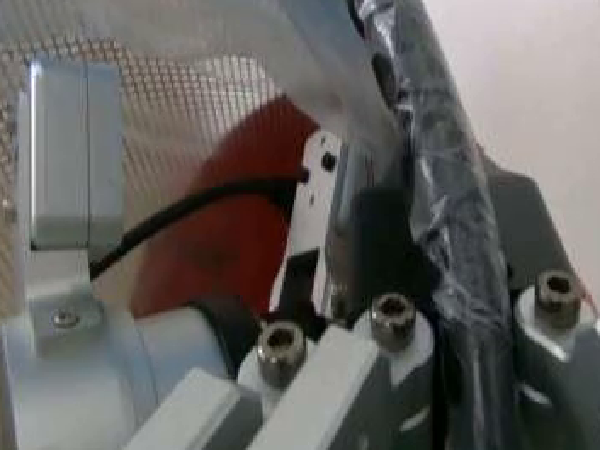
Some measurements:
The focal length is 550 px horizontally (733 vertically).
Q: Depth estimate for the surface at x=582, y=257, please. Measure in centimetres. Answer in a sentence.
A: In camera coordinates, the surface at x=582, y=257 has a depth of 47.3 centimetres.
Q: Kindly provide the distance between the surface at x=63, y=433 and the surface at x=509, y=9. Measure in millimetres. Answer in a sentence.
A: The segment joining the surface at x=63, y=433 and the surface at x=509, y=9 has a length of 460 millimetres.
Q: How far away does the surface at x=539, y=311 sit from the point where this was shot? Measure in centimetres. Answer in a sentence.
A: The surface at x=539, y=311 lies at roughly 8.8 centimetres from the camera.
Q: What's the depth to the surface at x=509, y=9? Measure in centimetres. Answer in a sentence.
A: Along the camera's viewing axis, the surface at x=509, y=9 is 48.0 centimetres out.
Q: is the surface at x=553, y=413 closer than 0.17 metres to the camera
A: Yes
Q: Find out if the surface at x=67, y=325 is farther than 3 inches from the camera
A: Yes
